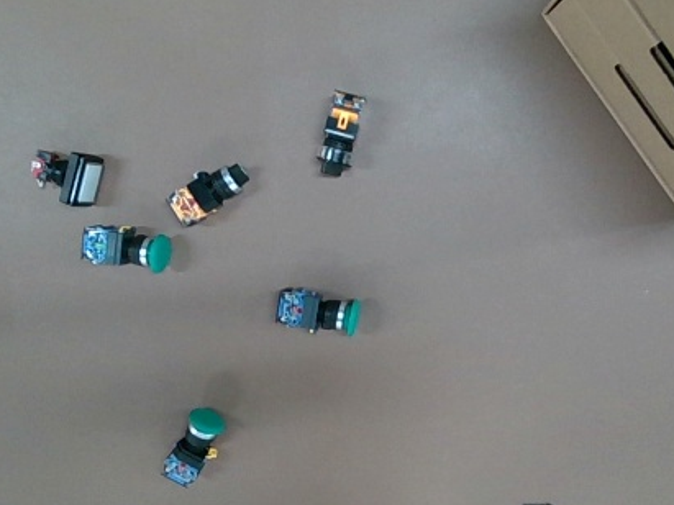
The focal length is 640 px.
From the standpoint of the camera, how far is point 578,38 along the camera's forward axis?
0.556 m

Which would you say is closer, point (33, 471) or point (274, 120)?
point (274, 120)

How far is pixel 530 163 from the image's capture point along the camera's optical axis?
611 mm

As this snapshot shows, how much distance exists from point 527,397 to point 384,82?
34.8 cm

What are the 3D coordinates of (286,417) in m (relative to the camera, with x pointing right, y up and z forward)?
(-0.053, -0.174, 0.665)

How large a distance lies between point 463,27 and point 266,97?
0.199m

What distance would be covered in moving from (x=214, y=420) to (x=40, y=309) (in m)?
0.215

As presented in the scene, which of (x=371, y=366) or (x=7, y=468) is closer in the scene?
(x=371, y=366)

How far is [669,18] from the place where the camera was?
397 mm

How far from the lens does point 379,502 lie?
66.7cm

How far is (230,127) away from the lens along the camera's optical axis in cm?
63.4

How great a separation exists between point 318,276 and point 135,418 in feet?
0.825

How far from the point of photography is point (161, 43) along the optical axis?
0.630 meters

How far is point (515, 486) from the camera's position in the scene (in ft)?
2.139

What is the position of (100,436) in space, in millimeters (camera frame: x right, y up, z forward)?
(-253, -199, 686)

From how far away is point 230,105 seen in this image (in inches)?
24.85

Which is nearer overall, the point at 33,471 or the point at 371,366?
the point at 371,366

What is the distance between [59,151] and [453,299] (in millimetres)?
419

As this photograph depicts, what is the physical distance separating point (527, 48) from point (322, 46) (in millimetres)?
194

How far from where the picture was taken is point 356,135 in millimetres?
592

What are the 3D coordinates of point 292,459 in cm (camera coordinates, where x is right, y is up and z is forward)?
(-4.7, -22.2, 67.0)
